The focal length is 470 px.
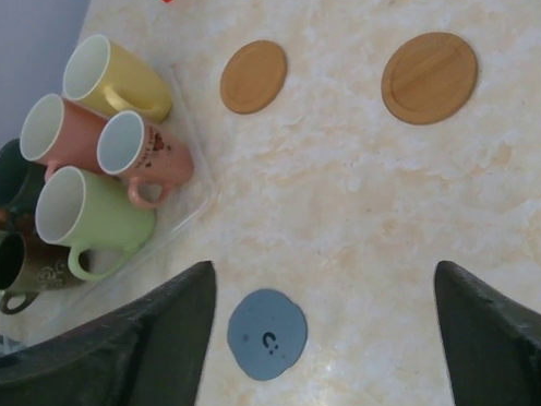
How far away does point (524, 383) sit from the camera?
0.249ft

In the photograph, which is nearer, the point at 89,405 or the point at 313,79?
the point at 89,405

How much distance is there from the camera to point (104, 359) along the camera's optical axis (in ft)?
0.267

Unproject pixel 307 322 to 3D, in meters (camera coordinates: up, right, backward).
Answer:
(-0.109, 0.034, -0.432)

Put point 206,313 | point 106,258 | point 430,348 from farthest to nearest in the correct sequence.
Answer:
1. point 106,258
2. point 430,348
3. point 206,313

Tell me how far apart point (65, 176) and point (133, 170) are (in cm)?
8.1

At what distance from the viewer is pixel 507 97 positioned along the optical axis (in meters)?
0.372

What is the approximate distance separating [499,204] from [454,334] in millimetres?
271

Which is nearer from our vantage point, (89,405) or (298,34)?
(89,405)

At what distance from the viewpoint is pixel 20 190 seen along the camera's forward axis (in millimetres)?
602

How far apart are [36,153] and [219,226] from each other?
24.3 cm

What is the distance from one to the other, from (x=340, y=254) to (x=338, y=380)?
0.358 ft

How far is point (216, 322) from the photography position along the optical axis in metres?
0.493

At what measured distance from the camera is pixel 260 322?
460mm

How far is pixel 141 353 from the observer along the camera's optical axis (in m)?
0.094

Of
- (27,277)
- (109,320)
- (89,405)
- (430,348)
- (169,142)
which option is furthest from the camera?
(27,277)

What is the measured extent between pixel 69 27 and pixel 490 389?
90.9 cm

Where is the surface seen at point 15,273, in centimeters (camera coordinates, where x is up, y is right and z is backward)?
(-8.1, -28.9, -58.3)

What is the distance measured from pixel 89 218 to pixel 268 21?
0.975ft

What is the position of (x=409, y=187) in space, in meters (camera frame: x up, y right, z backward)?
(0.014, 0.123, -0.405)

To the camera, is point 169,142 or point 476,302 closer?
point 476,302

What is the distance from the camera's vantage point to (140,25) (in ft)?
2.338

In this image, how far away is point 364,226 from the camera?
0.421 metres
